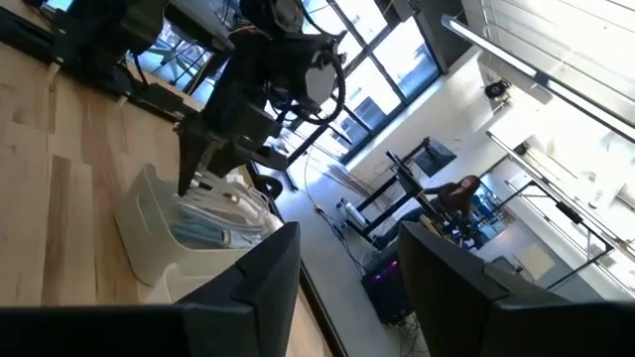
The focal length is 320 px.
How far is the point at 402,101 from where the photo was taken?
4.954m

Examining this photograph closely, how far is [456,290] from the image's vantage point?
0.069 metres

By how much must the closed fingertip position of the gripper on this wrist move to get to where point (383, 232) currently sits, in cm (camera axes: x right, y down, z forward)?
(74.0, 65.3, 396.7)

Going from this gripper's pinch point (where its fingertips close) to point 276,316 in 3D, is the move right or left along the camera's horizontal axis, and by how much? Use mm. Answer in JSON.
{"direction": "left", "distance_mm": 21}

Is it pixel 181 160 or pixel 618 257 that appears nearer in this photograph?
pixel 181 160

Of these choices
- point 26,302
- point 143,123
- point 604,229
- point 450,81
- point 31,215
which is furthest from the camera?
point 450,81

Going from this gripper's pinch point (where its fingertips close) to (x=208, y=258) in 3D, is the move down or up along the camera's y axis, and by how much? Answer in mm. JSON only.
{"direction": "down", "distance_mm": 75}

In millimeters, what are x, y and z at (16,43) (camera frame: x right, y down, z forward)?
(-475, -210, 493)

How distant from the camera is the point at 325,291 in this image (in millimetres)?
2536

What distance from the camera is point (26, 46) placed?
1.640 ft

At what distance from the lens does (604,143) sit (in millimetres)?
3600

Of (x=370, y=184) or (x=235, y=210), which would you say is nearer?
(x=235, y=210)

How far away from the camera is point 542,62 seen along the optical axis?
12.243 feet

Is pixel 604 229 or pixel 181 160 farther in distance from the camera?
pixel 604 229

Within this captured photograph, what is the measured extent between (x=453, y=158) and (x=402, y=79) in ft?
5.717

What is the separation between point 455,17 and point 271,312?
16.864ft

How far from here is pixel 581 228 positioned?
3719mm

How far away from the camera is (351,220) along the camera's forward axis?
13.404 ft

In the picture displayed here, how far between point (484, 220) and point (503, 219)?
0.743 feet

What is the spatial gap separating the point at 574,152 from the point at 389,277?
3098mm

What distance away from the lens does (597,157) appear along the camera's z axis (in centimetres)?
381.3

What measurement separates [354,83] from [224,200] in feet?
14.827

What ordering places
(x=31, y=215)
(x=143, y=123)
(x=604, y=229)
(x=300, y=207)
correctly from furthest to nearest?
(x=604, y=229) → (x=300, y=207) → (x=143, y=123) → (x=31, y=215)

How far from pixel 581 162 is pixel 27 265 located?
17.221ft

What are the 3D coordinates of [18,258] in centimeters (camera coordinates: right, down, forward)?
(-28.7, 7.4, 29.9)

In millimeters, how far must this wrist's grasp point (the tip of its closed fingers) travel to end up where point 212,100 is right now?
307

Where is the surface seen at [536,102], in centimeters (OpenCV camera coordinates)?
(285.4, -103.4, 429.7)
